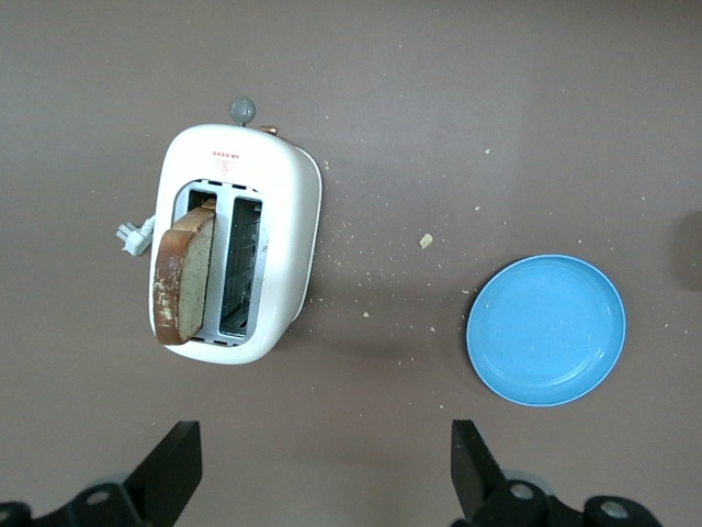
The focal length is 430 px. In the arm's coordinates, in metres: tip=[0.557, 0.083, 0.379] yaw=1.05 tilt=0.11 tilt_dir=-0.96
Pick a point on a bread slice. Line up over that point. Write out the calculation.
Bread slice: at (181, 271)
Going straight down, the gripper lands at: (360, 262)
Error right in the image ≈ -0.125 m
Error up in the image ≈ 0.033 m, ignoring height (the point only appears below the landing spot because of the viewpoint)
Image right, in the arm's axes = (cos(yaw), sin(yaw)) = (cos(1.05), sin(1.05)) = (0.498, 0.867)
Image up, in the arm's axes = (-sin(yaw), cos(yaw)) = (-0.867, 0.498)
Move = error right · image right + error up · image up = -0.125 · (0.498, 0.867) + 0.033 · (-0.867, 0.498) = (-0.091, -0.092) m
Target = tip + move = (0.557, 0.083) + (-0.091, -0.092) = (0.466, -0.009) m
Distance to move = √((-0.091)² + (-0.092)²) = 0.129 m
Lined up already (within 0.02 m)? 0.129 ≥ 0.02, so no
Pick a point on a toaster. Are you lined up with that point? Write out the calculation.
Toaster: at (259, 181)
Going straight down, the gripper lands at: (360, 262)
Error right in the image ≈ -0.081 m
Error up in the image ≈ 0.099 m
Image right, in the arm's axes = (cos(yaw), sin(yaw)) = (cos(1.05), sin(1.05)) = (0.498, 0.867)
Image up, in the arm's axes = (-sin(yaw), cos(yaw)) = (-0.867, 0.498)
Move = error right · image right + error up · image up = -0.081 · (0.498, 0.867) + 0.099 · (-0.867, 0.498) = (-0.126, -0.021) m
Target = tip + move = (0.557, 0.083) + (-0.126, -0.021) = (0.431, 0.062) m
Distance to move = √((-0.126)² + (-0.021)²) = 0.128 m
Lined up (within 0.02 m)? 0.128 ≥ 0.02, so no
